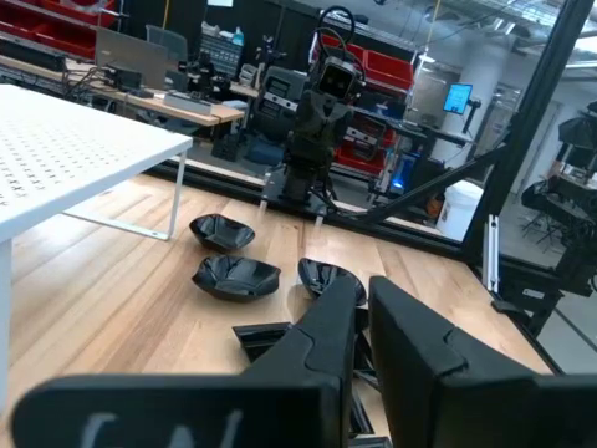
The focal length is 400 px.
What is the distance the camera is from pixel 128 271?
446 mm

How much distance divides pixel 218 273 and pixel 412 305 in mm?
379

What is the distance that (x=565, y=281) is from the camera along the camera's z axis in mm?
721

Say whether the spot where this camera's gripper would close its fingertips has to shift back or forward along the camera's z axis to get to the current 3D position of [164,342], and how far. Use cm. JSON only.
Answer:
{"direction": "forward", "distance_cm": 24.8}

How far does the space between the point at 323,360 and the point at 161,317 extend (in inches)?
14.07

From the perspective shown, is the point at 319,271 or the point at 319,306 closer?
the point at 319,306

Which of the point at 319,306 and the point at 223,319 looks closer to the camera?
the point at 319,306

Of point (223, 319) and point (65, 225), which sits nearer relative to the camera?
point (223, 319)

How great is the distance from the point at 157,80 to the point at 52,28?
54.30 inches

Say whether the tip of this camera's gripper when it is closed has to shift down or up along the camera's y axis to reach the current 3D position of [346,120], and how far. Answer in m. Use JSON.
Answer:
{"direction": "up", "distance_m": 0.164}

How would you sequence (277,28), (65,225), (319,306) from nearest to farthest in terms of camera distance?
(319,306)
(65,225)
(277,28)

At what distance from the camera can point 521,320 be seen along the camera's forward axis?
59.2cm

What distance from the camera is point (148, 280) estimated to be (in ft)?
1.45

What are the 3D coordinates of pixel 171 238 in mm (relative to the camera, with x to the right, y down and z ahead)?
(-167, 19, 544)

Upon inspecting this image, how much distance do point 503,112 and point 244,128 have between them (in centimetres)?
266.8

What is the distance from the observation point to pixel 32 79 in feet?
6.95

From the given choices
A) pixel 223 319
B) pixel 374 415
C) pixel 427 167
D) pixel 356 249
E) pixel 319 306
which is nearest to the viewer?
pixel 319 306

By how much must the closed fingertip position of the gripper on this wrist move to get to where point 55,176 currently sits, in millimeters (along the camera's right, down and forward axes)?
(-178, -52, 168)

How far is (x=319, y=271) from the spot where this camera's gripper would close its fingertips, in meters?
0.41

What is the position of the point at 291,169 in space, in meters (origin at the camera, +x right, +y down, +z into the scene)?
(-0.011, -0.100, 0.754)

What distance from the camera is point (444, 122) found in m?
3.77

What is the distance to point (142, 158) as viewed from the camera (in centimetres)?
37.1

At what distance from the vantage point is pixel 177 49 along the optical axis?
309.3 centimetres

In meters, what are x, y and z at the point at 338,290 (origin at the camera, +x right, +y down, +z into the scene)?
(0.010, 0.016, 0.095)

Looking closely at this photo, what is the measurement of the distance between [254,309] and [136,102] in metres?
2.08

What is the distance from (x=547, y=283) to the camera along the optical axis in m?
0.72

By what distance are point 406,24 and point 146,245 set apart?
4.39 meters
